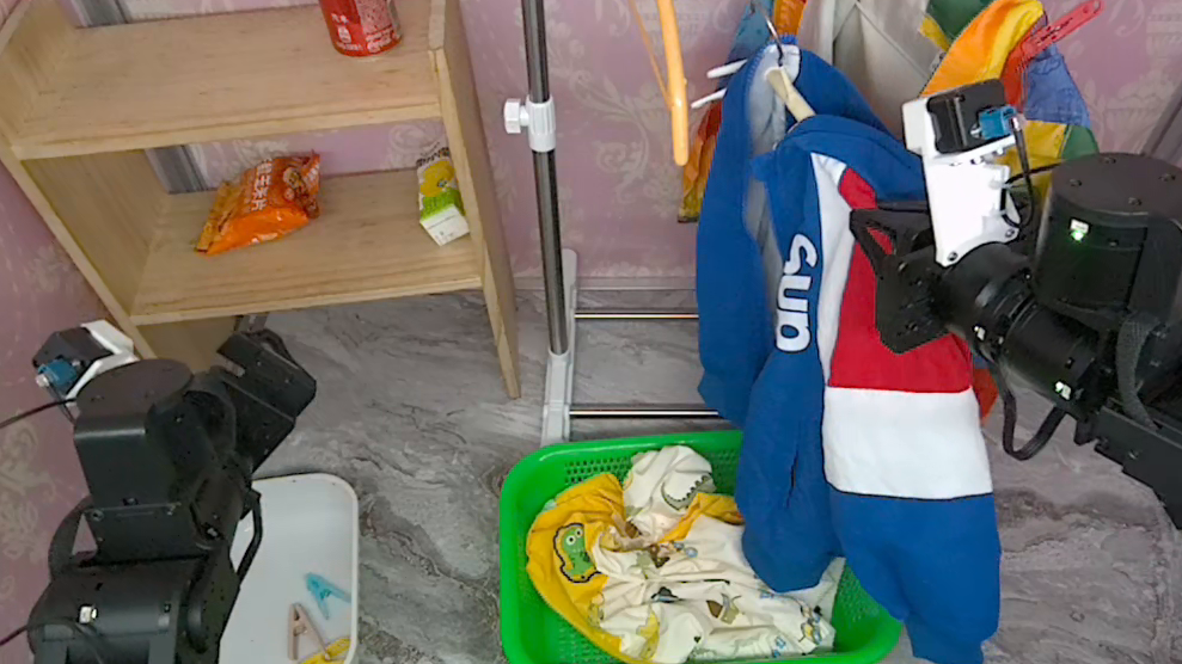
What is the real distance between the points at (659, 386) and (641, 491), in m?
0.259
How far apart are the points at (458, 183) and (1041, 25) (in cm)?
50.5
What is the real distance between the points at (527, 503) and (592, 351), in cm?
28.2
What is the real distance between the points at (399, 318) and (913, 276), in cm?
82.7
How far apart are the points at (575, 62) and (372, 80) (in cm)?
27.4
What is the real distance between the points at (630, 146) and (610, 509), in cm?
45.0
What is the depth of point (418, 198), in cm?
96.1
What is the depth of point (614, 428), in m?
1.087
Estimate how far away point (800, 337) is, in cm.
68.1
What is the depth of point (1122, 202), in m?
0.382
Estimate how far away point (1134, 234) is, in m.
0.380
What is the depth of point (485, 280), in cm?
94.3
